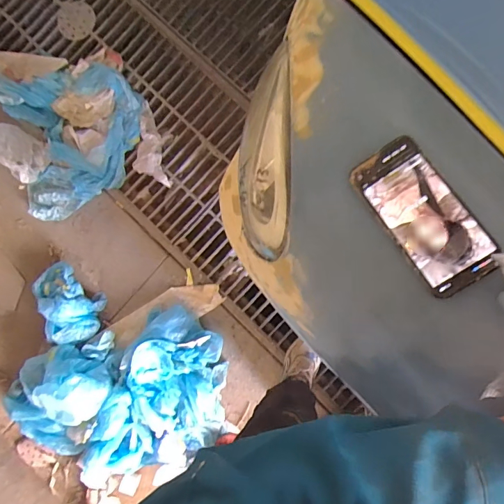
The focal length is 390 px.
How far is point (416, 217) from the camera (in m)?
0.40
